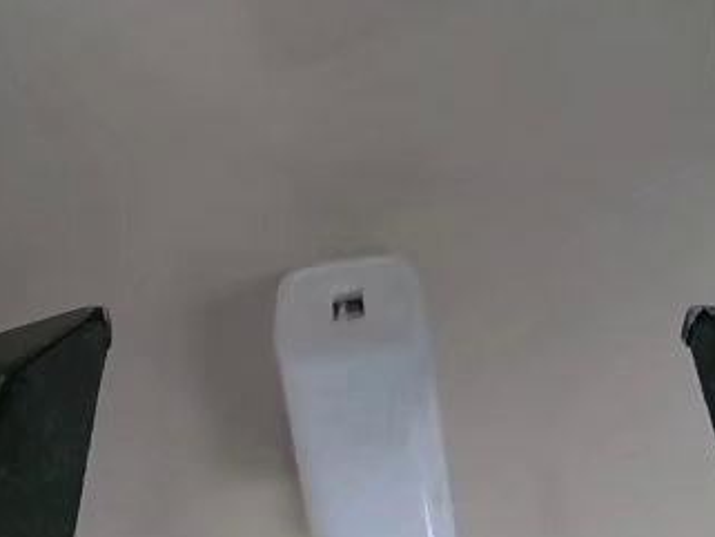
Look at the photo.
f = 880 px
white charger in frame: yes
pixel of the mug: no mug in view
